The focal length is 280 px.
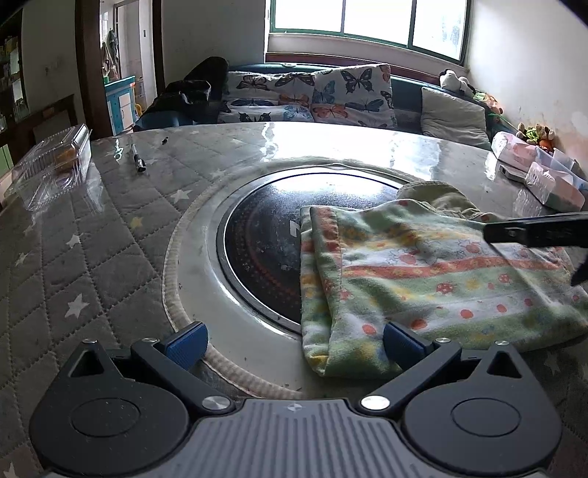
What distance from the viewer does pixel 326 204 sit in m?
0.277

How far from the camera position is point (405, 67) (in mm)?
2009

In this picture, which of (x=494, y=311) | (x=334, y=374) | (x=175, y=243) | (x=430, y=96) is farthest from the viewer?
(x=430, y=96)

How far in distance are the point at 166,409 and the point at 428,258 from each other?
0.202 m

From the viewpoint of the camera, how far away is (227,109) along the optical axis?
1.513 m

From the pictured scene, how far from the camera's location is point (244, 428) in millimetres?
51

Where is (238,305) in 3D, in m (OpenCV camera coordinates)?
(-0.040, 0.032, 0.184)

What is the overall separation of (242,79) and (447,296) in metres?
1.875

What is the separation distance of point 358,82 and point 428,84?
667 millimetres

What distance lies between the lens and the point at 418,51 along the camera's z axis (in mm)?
1988

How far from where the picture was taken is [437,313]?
15.7 cm

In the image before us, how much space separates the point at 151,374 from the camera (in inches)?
2.92

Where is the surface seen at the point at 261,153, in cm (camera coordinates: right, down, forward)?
(-4.9, -15.0, 36.9)

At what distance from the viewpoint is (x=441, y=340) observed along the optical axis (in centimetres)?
9.9

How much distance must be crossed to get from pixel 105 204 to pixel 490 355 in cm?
37.1

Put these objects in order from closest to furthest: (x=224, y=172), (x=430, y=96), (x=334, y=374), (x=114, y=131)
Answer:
1. (x=334, y=374)
2. (x=224, y=172)
3. (x=430, y=96)
4. (x=114, y=131)

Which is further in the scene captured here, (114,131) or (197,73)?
(114,131)

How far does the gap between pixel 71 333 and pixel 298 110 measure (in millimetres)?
1730

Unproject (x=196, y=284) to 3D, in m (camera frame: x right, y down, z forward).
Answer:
(-0.074, 0.019, 0.194)

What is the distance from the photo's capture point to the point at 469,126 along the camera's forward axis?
1597mm

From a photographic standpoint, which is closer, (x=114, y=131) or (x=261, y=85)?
(x=261, y=85)

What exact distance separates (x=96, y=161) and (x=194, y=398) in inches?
19.66

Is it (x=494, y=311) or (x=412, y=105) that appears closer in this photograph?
(x=494, y=311)
